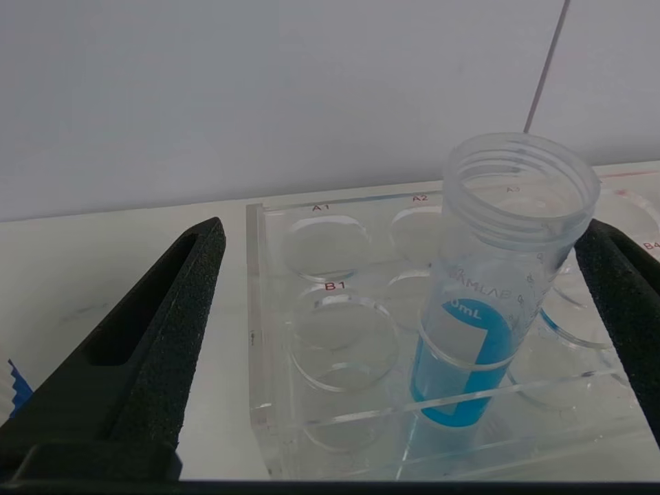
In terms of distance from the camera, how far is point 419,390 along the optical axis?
0.146m

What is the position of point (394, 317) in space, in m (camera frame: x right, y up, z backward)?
(0.026, -0.028, -0.177)

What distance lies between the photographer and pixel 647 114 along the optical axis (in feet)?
0.946

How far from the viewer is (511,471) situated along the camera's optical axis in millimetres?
173

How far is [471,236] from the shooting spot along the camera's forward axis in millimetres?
89

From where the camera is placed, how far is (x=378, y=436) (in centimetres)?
17.2

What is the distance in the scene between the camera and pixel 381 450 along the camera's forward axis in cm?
17.3

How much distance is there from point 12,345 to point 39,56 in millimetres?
132

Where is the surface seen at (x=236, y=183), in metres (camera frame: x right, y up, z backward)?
(-0.056, 0.039, -0.274)

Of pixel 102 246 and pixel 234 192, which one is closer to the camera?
pixel 102 246

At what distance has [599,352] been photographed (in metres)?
0.194

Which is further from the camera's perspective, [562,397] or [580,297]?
[580,297]

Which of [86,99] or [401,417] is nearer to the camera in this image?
[401,417]

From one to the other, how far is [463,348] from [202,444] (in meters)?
0.127

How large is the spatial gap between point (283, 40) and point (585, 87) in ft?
0.619

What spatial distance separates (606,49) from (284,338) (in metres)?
0.248

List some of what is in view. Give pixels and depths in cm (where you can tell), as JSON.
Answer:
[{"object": "blue tube", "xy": [478, 344], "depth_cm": 11.1}, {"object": "rack", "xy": [271, 331]}]

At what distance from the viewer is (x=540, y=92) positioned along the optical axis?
262 millimetres
